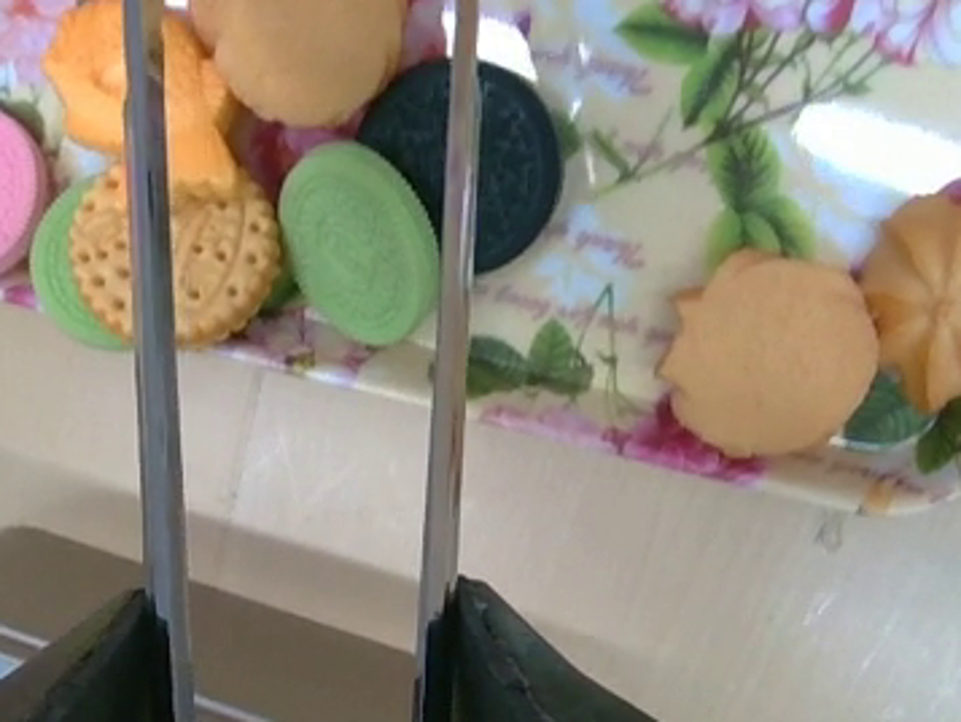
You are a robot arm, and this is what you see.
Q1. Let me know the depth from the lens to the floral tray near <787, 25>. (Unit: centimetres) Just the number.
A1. 20.9

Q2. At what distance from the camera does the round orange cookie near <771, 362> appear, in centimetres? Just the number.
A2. 21.2

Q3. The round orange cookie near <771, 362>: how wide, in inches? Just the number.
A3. 1.5

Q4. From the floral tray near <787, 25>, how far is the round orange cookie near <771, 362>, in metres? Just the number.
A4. 0.066

